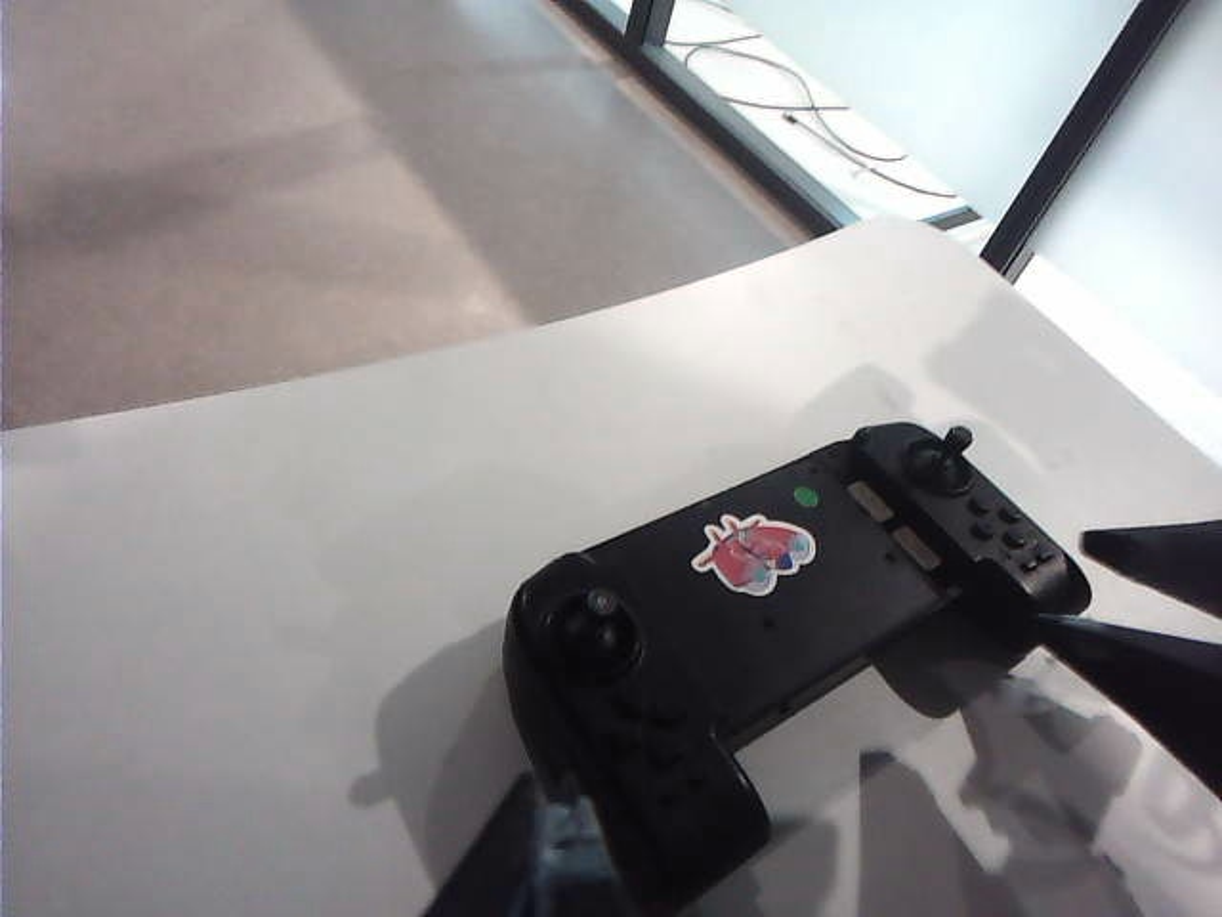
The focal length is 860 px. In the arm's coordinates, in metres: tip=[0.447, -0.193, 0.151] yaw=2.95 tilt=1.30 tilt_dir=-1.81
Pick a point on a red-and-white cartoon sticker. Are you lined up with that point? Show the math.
Red-and-white cartoon sticker: at (757, 549)
Where the gripper would land, going straight down: below the image
Offset right in the image ≈ 0.080 m
Offset up in the image ≈ 0.162 m
Image right, in the arm's axes = (cos(yaw), sin(yaw)) = (cos(2.95), sin(2.95)) = (-0.982, 0.190)
Image up, in the arm's axes = (-sin(yaw), cos(yaw)) = (-0.190, -0.982)
Move = offset right · image right + offset up · image up = 0.080 · (-0.982, 0.190) + 0.162 · (-0.190, -0.982) = (-0.109, -0.144) m
Target = tip + move = (0.447, -0.193) + (-0.109, -0.144) = (0.338, -0.337) m
Length of the move = √((-0.109)² + (-0.144)²) = 0.181 m
Lined up (within 0.02 m)? 0.181 ≥ 0.02, so no
